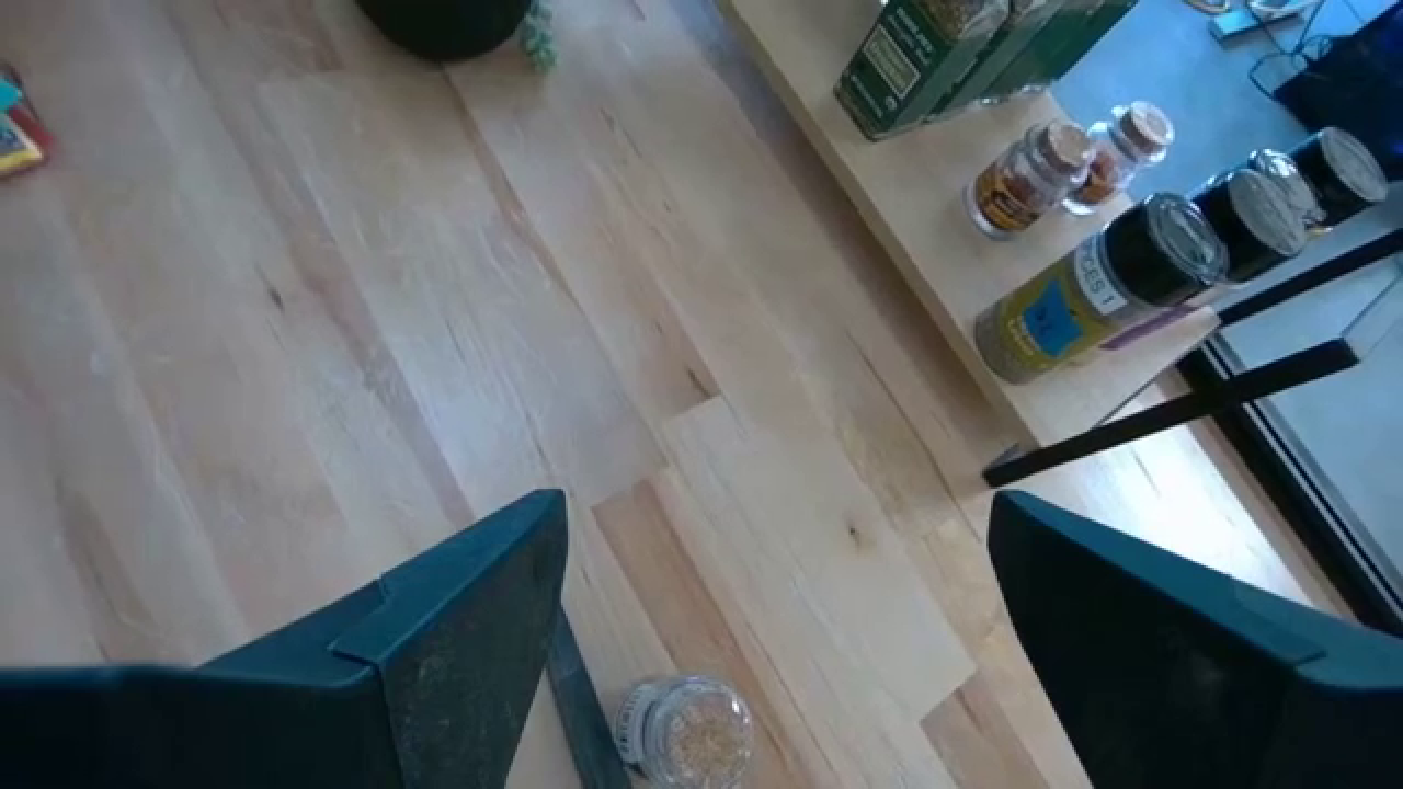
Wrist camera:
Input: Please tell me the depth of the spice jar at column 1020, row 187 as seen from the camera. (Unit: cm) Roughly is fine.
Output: The depth is 37 cm.
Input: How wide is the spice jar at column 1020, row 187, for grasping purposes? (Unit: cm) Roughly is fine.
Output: Approximately 4 cm.
